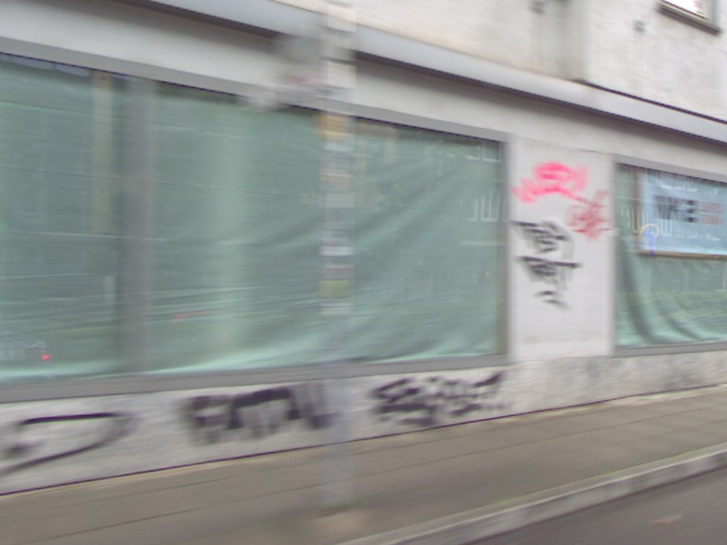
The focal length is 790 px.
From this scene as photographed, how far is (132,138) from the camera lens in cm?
564

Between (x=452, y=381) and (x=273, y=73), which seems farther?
(x=452, y=381)

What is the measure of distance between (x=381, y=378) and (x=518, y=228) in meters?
2.07

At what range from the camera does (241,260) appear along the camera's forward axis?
621 cm

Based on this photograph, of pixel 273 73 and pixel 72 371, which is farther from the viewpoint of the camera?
pixel 273 73

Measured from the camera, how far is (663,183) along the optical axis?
29.2ft

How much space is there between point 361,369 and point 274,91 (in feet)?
7.89

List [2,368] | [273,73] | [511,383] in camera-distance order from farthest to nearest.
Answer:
1. [511,383]
2. [273,73]
3. [2,368]

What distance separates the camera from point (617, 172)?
27.3ft

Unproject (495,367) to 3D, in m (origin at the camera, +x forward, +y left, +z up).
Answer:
(7.30, -1.24, -0.85)

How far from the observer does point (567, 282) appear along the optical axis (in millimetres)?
7908

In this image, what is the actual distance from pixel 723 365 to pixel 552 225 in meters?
3.49

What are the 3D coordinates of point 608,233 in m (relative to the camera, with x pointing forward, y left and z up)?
(8.28, -2.66, 0.41)

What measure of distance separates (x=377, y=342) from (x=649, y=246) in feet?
12.9

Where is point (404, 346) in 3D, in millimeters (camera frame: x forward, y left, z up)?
(6863, -368, -617)

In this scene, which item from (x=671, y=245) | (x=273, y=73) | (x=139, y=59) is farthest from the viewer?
(x=671, y=245)

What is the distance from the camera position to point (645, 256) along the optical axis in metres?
8.70

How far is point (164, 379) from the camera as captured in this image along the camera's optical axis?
18.6 feet

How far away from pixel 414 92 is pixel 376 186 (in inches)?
35.7

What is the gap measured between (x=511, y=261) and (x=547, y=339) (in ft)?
2.97

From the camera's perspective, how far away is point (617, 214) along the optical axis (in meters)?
8.33

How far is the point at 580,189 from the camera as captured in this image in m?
8.04

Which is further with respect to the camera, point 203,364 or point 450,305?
point 450,305
